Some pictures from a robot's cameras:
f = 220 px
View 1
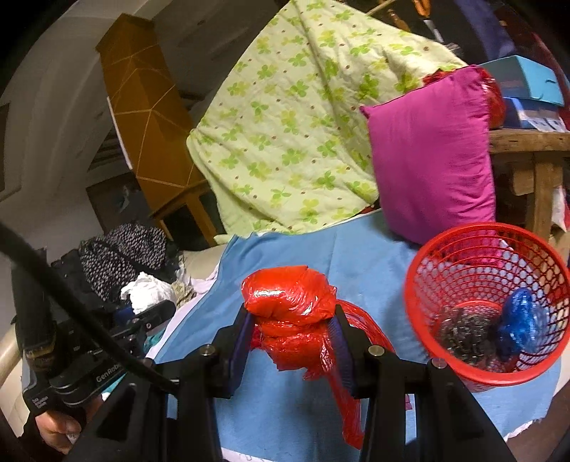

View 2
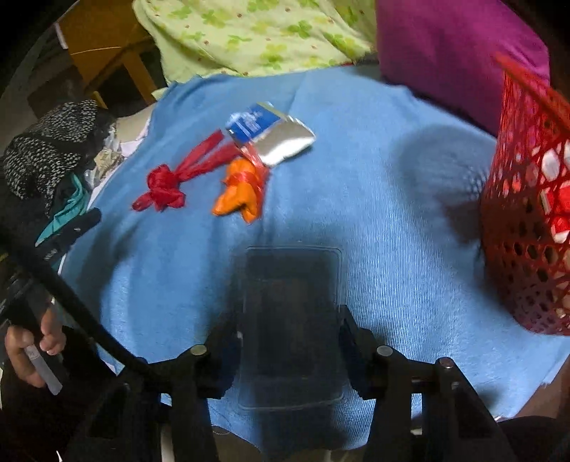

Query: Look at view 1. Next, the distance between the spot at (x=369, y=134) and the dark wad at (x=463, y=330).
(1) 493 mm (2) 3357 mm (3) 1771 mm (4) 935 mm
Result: 1
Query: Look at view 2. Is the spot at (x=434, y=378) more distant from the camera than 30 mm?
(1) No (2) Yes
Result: 2
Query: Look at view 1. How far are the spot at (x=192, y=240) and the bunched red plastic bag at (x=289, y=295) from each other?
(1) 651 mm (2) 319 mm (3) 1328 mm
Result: 3
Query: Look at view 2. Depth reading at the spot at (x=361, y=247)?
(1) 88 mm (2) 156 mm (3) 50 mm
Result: 2
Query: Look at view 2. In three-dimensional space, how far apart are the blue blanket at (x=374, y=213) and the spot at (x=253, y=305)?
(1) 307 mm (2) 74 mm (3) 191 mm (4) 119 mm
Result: 4
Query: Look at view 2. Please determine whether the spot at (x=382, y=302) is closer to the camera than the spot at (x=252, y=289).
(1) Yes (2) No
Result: 1
